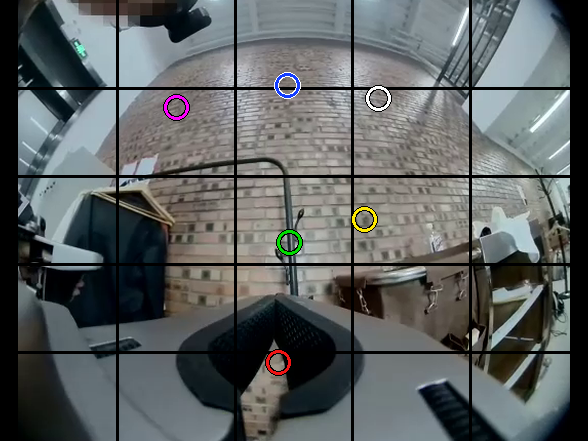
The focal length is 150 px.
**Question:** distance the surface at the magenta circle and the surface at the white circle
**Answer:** Estimated: 209.2 centimeters.

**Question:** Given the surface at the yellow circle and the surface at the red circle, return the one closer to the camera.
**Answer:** The surface at the red circle, by the look of it.

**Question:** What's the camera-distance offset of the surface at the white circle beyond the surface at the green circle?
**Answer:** Estimated 73.1 centimeters.

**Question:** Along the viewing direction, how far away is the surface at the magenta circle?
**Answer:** The surface at the magenta circle sits about 115.3 centimeters away.

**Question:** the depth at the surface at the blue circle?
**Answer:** Around 123.7 centimeters.

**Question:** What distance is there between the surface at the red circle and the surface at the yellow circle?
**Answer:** Around 79.2 centimeters, point to point.

